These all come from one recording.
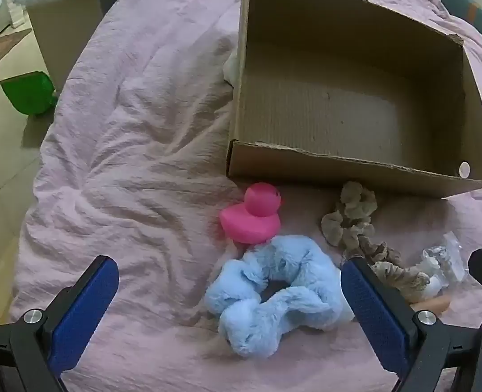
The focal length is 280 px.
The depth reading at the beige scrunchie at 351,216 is 229 mm.
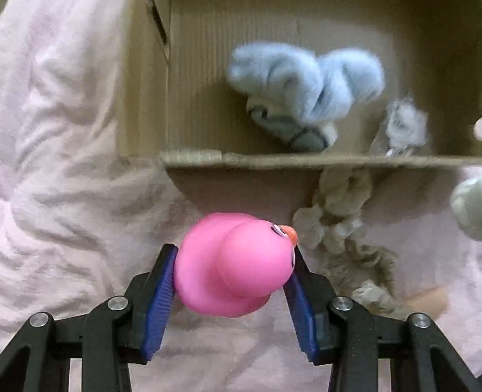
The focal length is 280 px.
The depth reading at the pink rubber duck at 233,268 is 87 mm.
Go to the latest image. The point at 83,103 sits 204 mm from the camera.
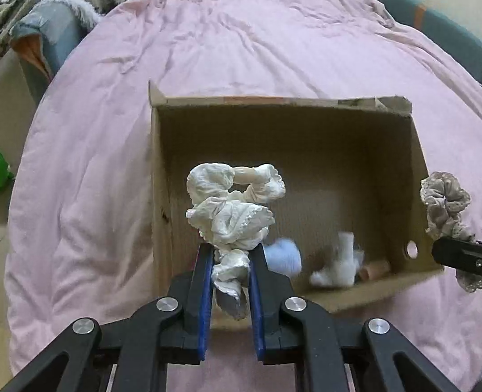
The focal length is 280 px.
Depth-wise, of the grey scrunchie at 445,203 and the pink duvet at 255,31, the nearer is the grey scrunchie.
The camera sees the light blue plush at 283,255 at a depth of 229 mm.
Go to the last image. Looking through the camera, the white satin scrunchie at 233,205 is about 117 mm away.
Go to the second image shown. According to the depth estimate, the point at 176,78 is 195 mm from the camera.
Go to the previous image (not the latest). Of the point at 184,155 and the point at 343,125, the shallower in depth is the point at 184,155.
